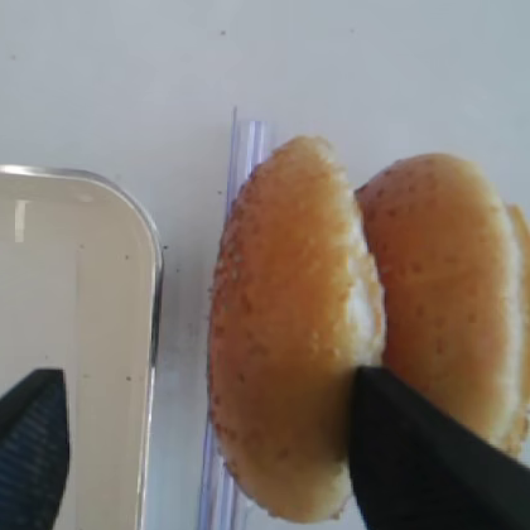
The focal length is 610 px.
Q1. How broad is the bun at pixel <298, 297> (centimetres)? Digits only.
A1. 3.5

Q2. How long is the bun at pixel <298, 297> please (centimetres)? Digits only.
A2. 8.2

